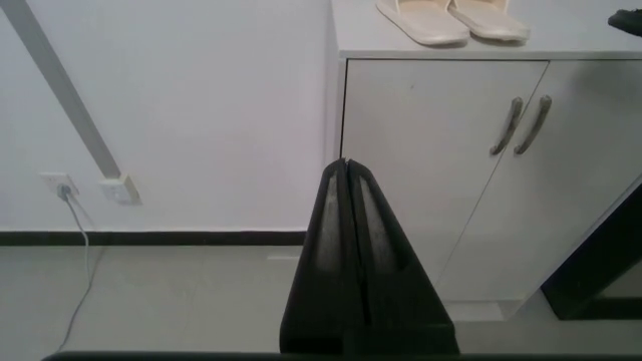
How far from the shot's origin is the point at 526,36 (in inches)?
14.28

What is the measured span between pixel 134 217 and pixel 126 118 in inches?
12.85

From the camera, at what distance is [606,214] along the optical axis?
1.824 ft

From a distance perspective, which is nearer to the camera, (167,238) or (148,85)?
(148,85)

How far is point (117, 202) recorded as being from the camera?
0.863 meters

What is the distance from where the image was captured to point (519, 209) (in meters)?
0.540

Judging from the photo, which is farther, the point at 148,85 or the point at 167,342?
the point at 167,342

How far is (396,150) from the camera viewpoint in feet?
1.446

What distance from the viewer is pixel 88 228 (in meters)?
0.931

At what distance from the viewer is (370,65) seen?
0.359 m

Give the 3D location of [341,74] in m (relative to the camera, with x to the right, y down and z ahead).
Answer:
(0.027, -0.121, 0.362)

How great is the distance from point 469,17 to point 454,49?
0.207 ft

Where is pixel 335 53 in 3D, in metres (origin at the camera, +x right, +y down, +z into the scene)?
(0.022, -0.153, 0.384)

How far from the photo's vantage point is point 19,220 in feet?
2.969

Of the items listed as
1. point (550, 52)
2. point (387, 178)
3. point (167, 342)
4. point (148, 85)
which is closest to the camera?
point (550, 52)

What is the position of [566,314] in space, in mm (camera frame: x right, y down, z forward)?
(645, 337, 833)

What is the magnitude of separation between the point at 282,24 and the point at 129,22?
266mm

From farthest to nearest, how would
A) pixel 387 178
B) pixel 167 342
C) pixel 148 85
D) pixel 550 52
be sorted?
pixel 167 342
pixel 148 85
pixel 387 178
pixel 550 52

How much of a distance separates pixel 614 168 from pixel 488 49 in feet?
1.057

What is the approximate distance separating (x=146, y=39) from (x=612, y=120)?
29.36 inches

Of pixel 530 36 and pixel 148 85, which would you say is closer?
pixel 530 36

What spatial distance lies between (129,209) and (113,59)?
423mm

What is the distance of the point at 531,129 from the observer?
0.431 meters
